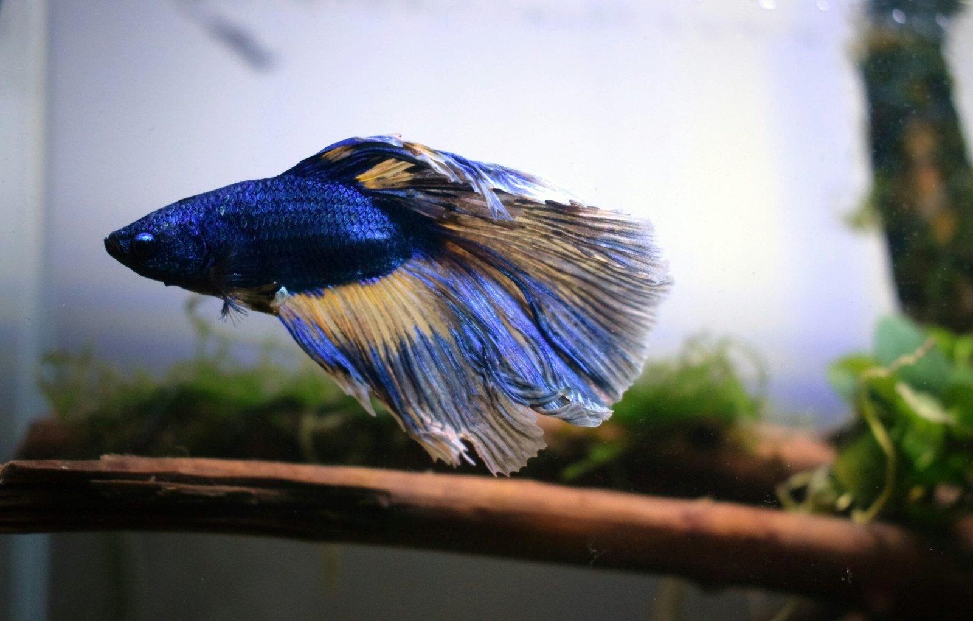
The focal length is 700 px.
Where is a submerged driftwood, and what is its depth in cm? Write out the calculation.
Pixel: (565, 442)
Opposite edges: (28, 436), (828, 459)
Apparent span = √((828 − 28)² + (459 − 436)²) = 800 px
Real span ≈ 11.4 cm
Depth = focal length × real span ÷ apparent span = 700 × 11.4 ÷ 800 = 10.0 cm
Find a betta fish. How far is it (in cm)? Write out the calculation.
Pixel: (428, 288)
Opposite edges: (113, 234), (646, 346)
Apparent span = √((646 − 113)² + (346 − 234)²) = 545 px
Real span ≈ 6.0 cm
Depth = focal length × real span ÷ apparent span = 700 × 6.0 ÷ 545 = 7.7 cm
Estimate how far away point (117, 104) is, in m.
0.093
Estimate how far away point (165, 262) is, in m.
0.072
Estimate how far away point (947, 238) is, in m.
0.134
